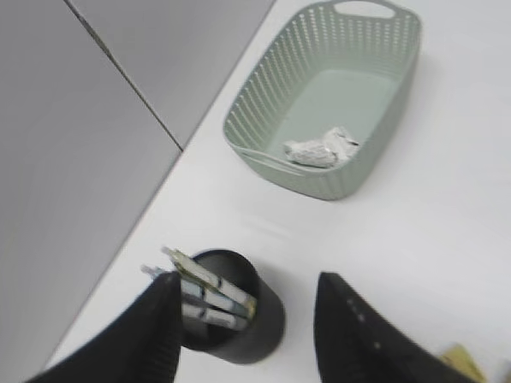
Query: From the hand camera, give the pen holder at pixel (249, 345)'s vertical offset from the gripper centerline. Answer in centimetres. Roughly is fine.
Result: The end-effector-frame vertical offset from the gripper line to the pen holder comes out to 16 cm down.
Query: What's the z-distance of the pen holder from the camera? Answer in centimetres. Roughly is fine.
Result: Along the camera's viewing axis, the pen holder is 34 cm out.
